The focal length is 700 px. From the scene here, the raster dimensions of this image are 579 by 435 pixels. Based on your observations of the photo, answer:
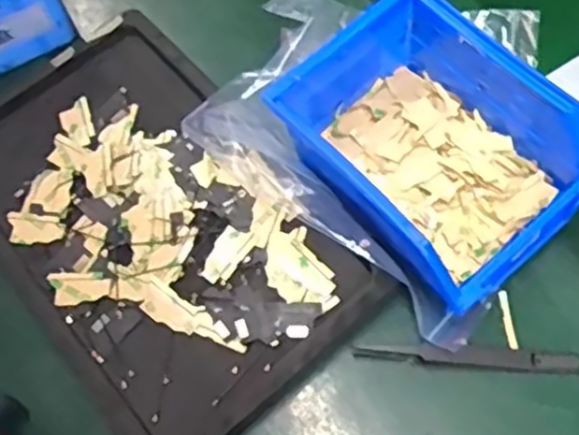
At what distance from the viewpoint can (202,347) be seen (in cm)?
36.5

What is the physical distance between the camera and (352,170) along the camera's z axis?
34.3 cm

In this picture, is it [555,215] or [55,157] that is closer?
[555,215]

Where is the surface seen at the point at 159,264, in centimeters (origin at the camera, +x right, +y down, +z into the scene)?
(-7.1, 2.6, 38.4)

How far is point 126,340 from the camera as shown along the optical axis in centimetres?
37.3

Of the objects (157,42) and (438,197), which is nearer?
(438,197)

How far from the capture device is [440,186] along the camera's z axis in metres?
0.376

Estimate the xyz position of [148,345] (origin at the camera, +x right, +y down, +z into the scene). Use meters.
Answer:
(-0.074, 0.067, 0.370)

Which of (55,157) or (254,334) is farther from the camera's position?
(55,157)

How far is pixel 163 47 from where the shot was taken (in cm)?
45.3

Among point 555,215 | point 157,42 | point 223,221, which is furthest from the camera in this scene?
point 157,42

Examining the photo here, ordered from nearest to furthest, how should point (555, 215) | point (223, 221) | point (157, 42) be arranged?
point (555, 215), point (223, 221), point (157, 42)

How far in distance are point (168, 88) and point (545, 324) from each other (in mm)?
264

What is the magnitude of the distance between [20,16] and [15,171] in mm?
112

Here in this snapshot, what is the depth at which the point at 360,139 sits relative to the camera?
0.397 m

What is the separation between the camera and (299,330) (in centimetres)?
36.4

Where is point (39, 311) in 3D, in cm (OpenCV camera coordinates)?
(-13.7, 5.2, 38.7)

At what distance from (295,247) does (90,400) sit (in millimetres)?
133

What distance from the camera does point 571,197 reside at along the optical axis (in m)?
0.354

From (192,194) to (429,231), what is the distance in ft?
0.440

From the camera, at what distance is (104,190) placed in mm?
412

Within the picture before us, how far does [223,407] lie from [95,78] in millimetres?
237

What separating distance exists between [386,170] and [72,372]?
0.658 feet
